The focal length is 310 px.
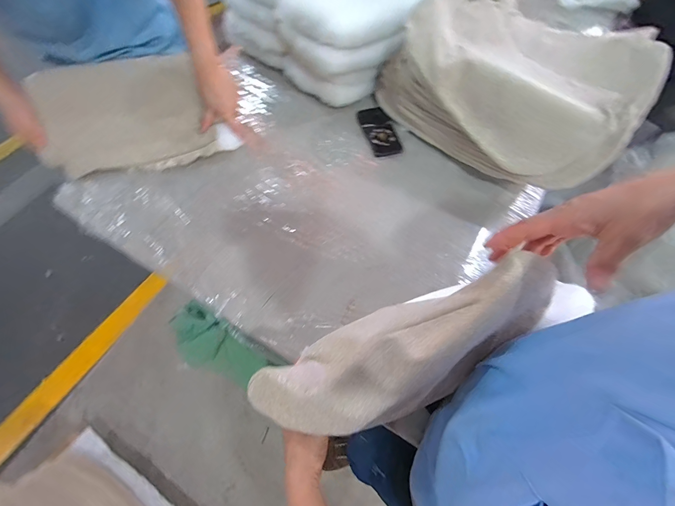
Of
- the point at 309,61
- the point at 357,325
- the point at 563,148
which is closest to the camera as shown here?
the point at 357,325

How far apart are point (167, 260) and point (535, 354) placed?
2.155 ft

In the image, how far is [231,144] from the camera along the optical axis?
770mm

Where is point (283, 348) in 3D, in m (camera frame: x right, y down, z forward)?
(-0.104, 0.185, 0.605)

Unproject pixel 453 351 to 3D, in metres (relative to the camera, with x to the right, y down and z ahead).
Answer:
(0.123, 0.105, 0.334)

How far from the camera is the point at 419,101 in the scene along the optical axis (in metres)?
0.758

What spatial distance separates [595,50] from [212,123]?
2.822 ft

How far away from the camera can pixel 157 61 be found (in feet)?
2.400

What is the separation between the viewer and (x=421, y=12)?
65.0 cm

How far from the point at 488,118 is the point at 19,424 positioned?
1.965 meters

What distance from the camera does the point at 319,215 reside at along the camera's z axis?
2.365 feet

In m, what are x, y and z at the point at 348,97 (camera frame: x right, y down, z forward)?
(0.030, -0.430, 0.870)

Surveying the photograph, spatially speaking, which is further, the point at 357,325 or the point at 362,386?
the point at 357,325

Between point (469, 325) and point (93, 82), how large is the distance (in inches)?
35.63

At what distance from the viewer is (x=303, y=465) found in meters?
0.430

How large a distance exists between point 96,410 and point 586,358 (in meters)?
1.577

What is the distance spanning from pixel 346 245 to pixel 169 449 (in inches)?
43.91

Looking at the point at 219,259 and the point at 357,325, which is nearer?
the point at 357,325

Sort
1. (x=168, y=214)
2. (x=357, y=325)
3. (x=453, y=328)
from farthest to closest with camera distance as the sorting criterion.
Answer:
(x=168, y=214) > (x=357, y=325) > (x=453, y=328)

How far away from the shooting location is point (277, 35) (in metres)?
0.816

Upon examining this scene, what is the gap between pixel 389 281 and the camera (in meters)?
0.670

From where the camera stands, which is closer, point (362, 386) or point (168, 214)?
point (362, 386)

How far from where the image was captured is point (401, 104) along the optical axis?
794 mm
